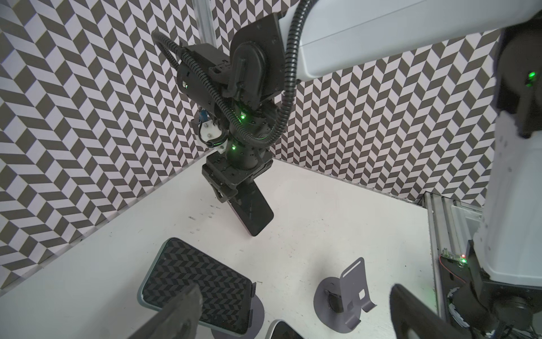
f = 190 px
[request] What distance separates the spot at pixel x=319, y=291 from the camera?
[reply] 354 millimetres.
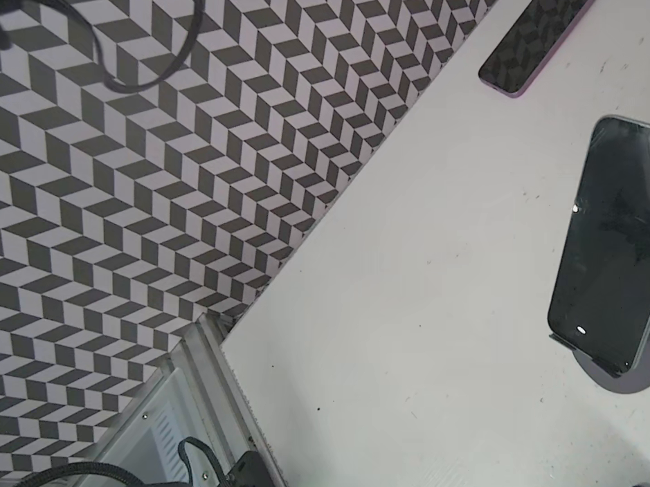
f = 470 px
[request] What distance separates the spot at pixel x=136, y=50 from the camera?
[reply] 511 millimetres.
